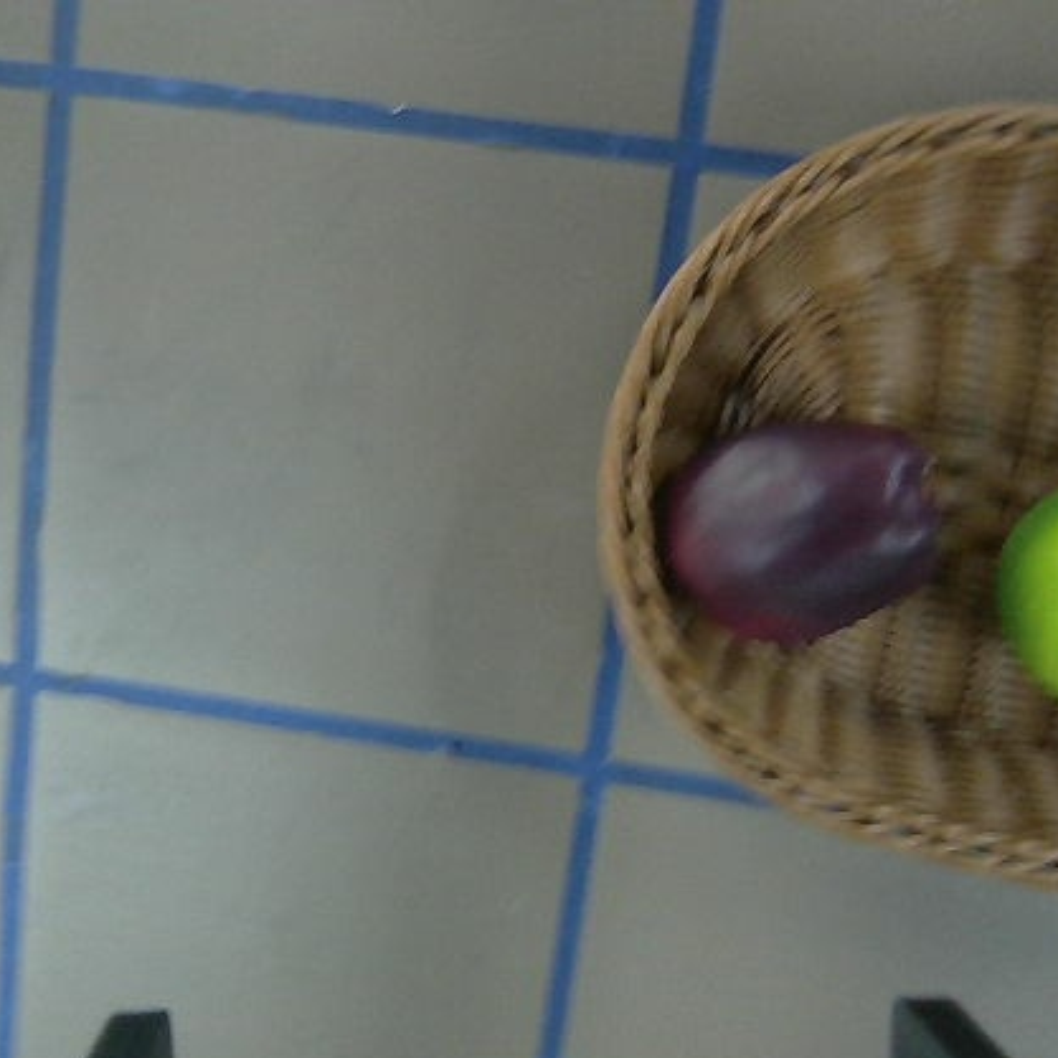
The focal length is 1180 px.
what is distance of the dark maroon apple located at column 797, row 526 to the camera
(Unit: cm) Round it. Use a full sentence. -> The dark maroon apple located at column 797, row 526 sits 38 cm from the camera.
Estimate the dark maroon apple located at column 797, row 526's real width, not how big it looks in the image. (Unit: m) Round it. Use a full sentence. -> The real width of the dark maroon apple located at column 797, row 526 is roughly 0.09 m.
